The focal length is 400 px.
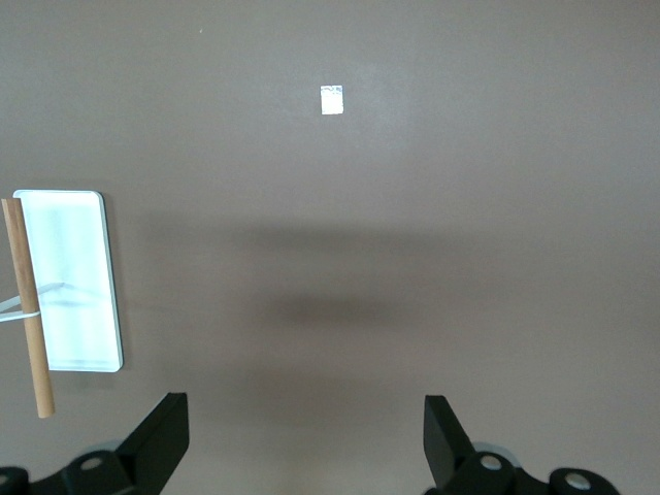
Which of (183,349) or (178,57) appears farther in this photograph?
(183,349)

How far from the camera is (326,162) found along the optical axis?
1.521 ft

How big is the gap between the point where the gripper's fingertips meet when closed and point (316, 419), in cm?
41.5

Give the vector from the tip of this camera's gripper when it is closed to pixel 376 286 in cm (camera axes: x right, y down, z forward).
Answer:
(6.4, -2.0, 33.2)

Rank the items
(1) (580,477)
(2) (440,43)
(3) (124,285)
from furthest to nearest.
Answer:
(3) (124,285)
(2) (440,43)
(1) (580,477)

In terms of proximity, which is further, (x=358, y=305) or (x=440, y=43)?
(x=358, y=305)

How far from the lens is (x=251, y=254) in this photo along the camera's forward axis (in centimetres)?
49.3

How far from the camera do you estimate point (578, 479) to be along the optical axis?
0.095m

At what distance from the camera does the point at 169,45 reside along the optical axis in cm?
44.0

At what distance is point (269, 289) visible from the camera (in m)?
0.503

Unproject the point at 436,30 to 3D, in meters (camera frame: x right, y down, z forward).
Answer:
(0.111, -0.238, 0.426)

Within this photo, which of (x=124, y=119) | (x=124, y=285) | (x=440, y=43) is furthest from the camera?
(x=124, y=285)

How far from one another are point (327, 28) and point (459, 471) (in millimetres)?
445

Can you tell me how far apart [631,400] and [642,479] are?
123 mm

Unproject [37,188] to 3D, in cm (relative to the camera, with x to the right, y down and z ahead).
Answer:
(-36.1, -7.8, 48.4)

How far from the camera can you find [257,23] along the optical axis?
431 millimetres

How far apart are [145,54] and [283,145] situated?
0.182 meters

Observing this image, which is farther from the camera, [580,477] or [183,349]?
[183,349]

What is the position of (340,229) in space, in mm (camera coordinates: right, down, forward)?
(9, -27, 481)

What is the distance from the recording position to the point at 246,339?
521 mm

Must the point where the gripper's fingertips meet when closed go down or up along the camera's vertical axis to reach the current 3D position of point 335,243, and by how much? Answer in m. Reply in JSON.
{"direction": "up", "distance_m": 0.072}

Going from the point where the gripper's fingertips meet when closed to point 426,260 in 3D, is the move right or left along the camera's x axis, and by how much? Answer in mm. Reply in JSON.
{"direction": "right", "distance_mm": 123}

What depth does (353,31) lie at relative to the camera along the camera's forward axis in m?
0.430

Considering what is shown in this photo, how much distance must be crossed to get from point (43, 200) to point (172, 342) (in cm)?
23.5

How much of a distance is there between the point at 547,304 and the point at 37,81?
659 millimetres

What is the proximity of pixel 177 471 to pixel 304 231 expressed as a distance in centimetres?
40.3

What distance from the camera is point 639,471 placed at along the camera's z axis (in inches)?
21.36
